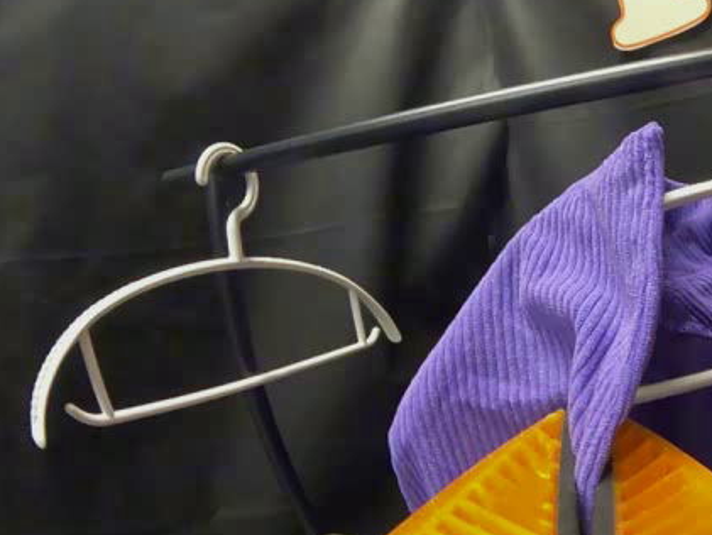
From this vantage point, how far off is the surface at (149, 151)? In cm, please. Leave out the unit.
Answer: 58.7
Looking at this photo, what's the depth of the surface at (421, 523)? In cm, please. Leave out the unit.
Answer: 10.9
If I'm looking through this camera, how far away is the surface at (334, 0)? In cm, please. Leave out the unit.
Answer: 72.3
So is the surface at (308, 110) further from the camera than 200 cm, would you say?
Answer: No.
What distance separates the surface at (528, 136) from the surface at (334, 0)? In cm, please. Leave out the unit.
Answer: 39.1
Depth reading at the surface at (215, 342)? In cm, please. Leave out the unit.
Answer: 61.8
